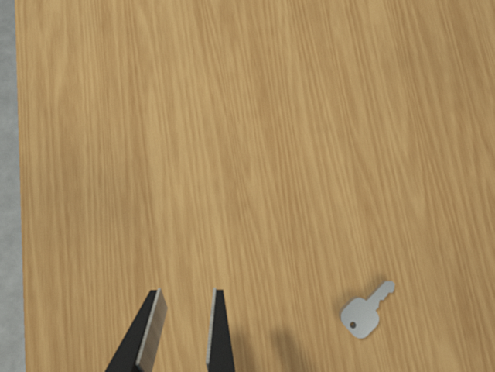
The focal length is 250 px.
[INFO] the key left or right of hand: right
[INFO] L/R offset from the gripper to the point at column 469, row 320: right: 0.165 m
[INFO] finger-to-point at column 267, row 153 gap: 0.100 m
